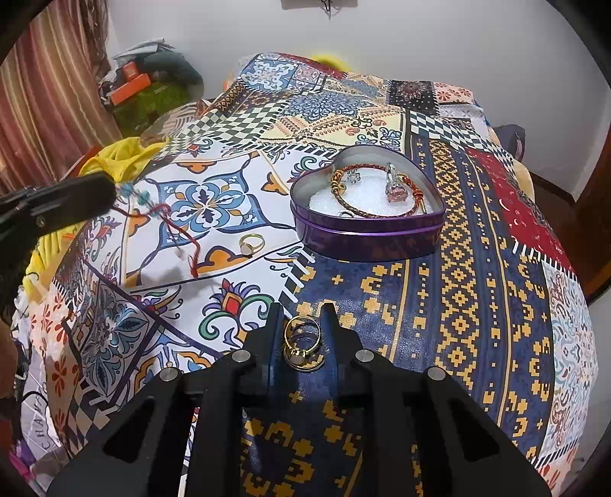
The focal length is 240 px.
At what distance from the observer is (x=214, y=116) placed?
0.41 m

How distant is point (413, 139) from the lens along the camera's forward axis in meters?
0.23

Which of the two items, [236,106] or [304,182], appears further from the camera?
[236,106]

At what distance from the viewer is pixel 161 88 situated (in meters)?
1.09

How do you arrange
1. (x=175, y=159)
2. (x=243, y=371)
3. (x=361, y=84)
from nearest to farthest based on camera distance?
(x=243, y=371), (x=175, y=159), (x=361, y=84)

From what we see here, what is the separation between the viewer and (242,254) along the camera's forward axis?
0.536 feet

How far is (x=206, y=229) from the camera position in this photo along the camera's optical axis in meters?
0.17

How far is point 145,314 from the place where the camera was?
0.392ft

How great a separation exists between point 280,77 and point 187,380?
0.65 metres

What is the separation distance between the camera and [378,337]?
113 mm

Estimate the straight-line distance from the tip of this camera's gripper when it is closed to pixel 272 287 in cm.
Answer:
2.7

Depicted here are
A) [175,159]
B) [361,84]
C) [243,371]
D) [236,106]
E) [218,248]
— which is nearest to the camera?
[243,371]

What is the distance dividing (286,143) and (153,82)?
1551 millimetres

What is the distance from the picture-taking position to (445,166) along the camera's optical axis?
0.19 meters

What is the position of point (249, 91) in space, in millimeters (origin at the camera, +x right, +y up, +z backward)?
(-118, 394, -468)

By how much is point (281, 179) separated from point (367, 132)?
120mm

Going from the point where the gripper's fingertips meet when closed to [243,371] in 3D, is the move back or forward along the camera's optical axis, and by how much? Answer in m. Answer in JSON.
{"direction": "back", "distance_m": 0.058}

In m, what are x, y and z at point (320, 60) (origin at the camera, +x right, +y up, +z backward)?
(0.128, 1.098, -1.013)

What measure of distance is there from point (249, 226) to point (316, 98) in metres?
0.25

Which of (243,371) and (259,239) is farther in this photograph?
(259,239)

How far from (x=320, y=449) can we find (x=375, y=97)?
713 mm

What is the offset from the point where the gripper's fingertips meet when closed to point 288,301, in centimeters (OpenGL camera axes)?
(-0.6, 0.9, -0.7)

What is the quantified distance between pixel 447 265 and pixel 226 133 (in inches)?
11.25

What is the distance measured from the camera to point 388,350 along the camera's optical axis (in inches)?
4.23

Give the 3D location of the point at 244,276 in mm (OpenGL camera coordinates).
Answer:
(-35, -16, -151)

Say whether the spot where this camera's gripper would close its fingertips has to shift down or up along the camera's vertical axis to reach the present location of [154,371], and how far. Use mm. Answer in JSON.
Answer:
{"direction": "down", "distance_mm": 32}

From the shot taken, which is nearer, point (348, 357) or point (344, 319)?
point (348, 357)
